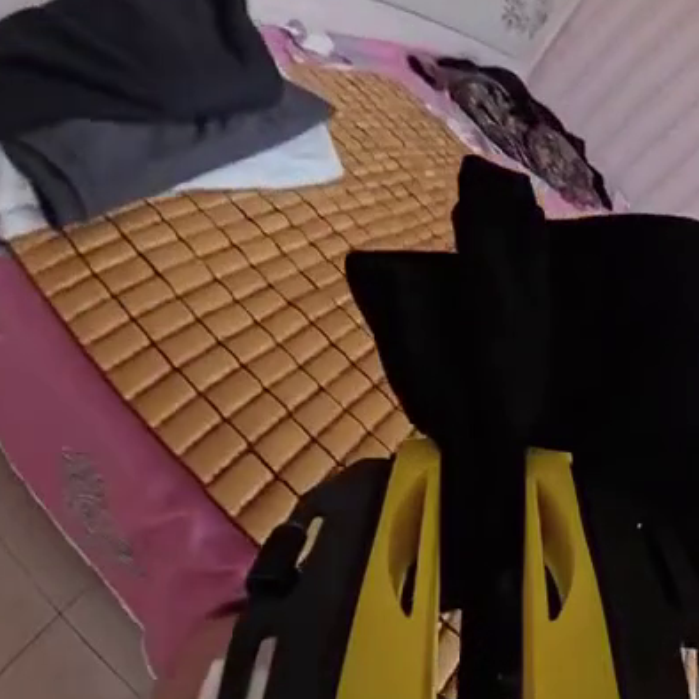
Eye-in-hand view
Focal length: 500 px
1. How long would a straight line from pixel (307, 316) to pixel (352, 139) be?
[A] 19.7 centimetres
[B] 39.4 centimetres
B
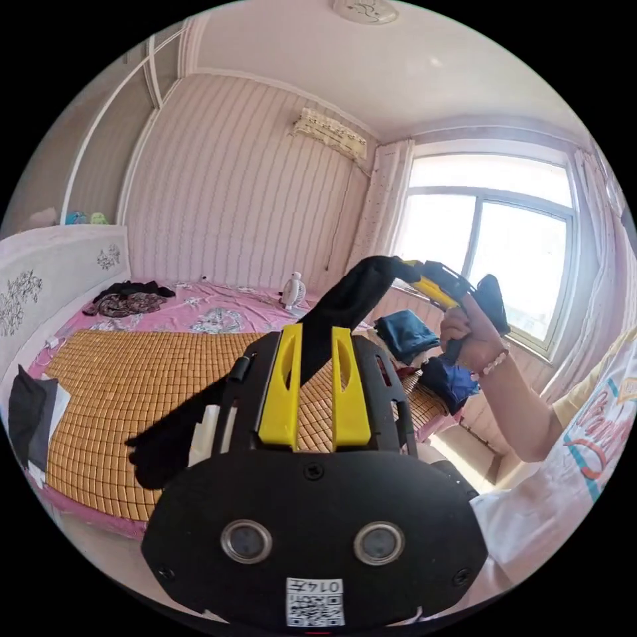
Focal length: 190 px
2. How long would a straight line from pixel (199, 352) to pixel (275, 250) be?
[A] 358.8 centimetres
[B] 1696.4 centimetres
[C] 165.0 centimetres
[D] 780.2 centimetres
C
